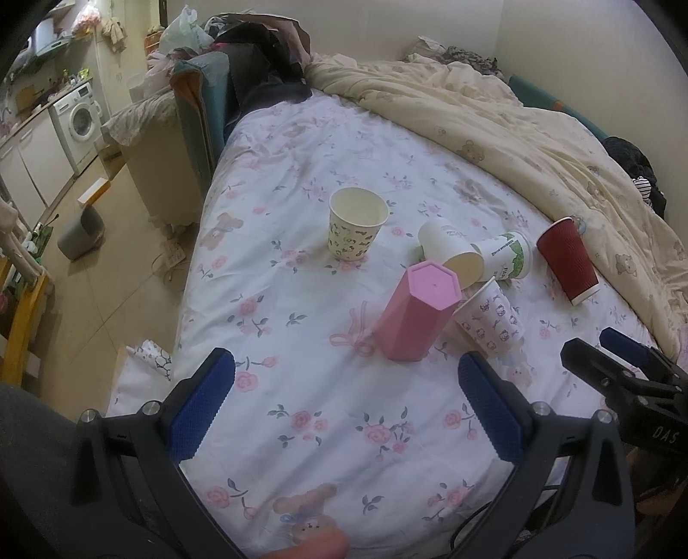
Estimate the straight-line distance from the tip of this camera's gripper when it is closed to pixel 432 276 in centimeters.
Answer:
11.7

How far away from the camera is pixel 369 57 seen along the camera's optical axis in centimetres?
105.4

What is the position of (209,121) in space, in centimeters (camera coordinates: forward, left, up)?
(39.9, 26.3, 29.9)

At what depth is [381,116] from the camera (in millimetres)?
641

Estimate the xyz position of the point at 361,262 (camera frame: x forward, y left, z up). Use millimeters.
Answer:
(331, -20, 17)

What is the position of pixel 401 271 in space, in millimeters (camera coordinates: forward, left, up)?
(327, -70, 6)

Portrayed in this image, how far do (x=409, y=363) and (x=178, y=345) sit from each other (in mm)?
240

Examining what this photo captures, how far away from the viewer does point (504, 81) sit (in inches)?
41.76

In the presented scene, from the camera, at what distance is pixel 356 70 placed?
70.1cm

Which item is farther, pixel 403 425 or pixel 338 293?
pixel 338 293

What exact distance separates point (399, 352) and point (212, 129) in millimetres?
511

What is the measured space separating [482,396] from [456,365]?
19.7cm

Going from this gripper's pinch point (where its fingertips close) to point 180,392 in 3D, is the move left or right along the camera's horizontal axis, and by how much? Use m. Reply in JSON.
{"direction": "left", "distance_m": 0.056}

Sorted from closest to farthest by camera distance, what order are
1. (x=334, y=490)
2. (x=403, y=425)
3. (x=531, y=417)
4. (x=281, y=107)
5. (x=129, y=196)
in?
(x=531, y=417) → (x=334, y=490) → (x=403, y=425) → (x=281, y=107) → (x=129, y=196)

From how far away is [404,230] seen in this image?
0.375 m

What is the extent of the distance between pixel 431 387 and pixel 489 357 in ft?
0.283

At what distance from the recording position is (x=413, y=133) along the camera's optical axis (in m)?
0.586

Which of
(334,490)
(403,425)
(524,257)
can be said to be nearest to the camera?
(334,490)

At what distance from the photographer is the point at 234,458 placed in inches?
6.44

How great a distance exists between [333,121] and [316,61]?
0.515 m

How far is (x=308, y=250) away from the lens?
1.083 feet

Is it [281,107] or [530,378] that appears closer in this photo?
[530,378]

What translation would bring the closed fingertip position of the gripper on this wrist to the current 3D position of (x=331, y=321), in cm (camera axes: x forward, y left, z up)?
(14.5, 1.4, -1.3)

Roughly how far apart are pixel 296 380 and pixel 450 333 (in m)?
0.178

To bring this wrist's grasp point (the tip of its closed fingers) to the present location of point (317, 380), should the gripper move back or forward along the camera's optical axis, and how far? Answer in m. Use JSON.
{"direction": "forward", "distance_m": 0.102}

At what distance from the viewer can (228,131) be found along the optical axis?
0.476m

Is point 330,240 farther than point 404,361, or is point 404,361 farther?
point 330,240
